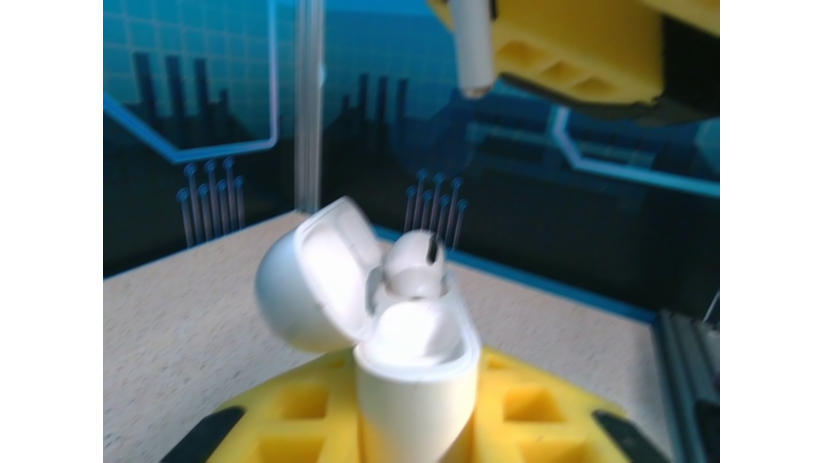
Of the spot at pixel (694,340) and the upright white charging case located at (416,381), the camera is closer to the upright white charging case located at (416,381).
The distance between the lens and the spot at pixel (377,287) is 8 cm.
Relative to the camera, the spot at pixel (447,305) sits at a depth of 7 cm.
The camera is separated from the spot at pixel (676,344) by 53 cm.
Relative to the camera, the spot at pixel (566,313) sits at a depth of 57 cm.
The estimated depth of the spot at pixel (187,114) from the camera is 59 cm.
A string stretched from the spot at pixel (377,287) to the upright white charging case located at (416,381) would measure 3 cm.
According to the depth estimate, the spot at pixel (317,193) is 86 cm from the camera.
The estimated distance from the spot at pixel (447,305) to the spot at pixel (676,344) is 60 cm.
